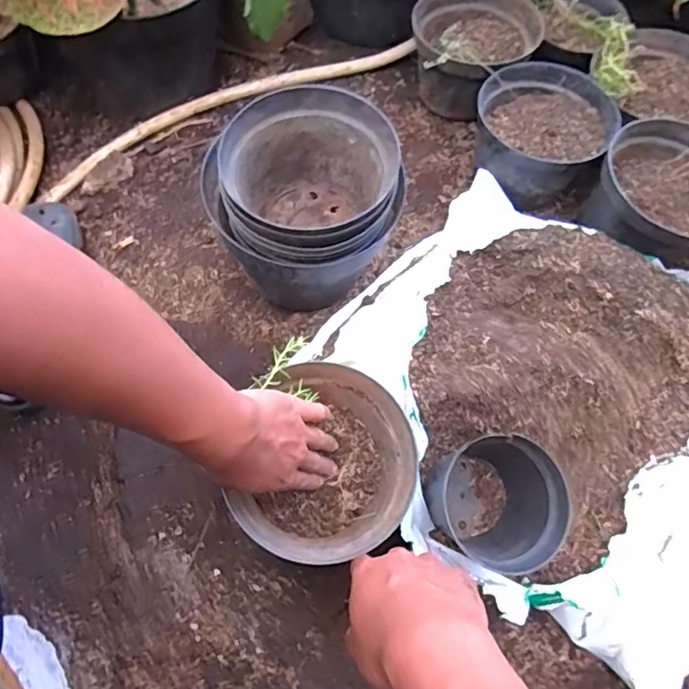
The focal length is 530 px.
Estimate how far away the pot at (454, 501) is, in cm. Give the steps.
Edges: (425, 503), (571, 504)
Real span ≈ 14.4 cm
Apparent span = √((571 − 425)² + (504 − 503)²) = 146 px
Distance = focal length × real span ÷ apparent span = 530 × 14.4 ÷ 146 = 52.3 cm
